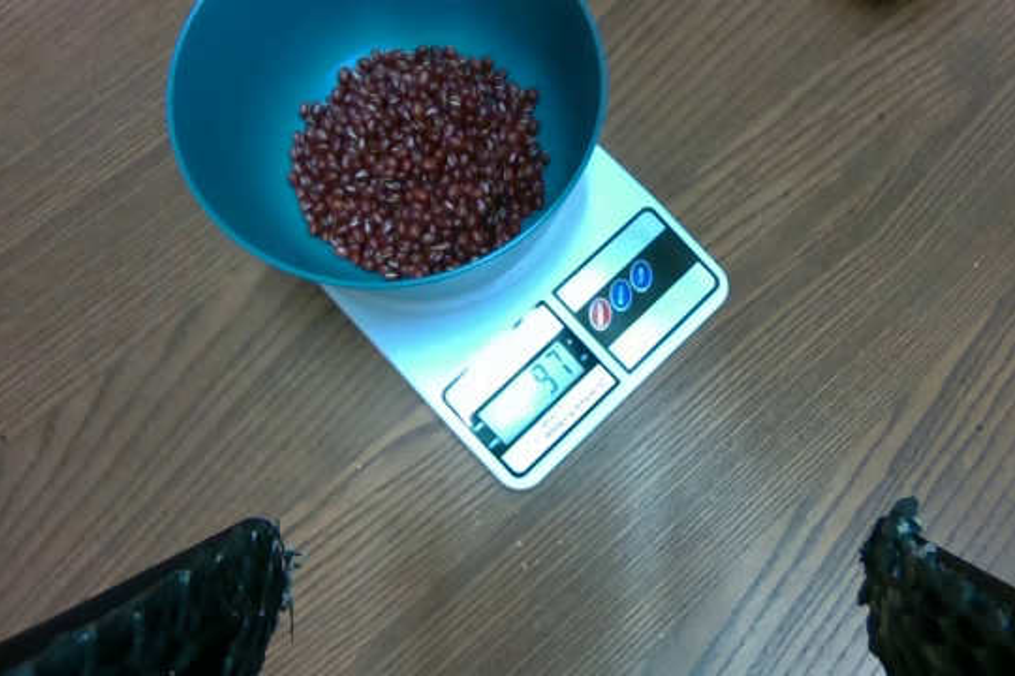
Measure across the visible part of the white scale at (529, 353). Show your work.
Physical size: about 15.3 cm
Edge pixels: (421, 395), (642, 186)
Size in the image = sqrt((642 - 421)^2 + (395 - 186)^2) = 304 px
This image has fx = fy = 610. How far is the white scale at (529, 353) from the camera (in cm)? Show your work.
Depth = focal length * physical size / size in the image = 610 * 15.3 / 304 = 30.7 cm
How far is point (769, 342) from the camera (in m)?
0.321
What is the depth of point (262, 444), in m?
0.303
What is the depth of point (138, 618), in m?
0.065
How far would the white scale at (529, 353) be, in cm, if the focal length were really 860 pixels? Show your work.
Depth = focal length * physical size / size in the image = 860 * 15.3 / 304 = 43.3 cm
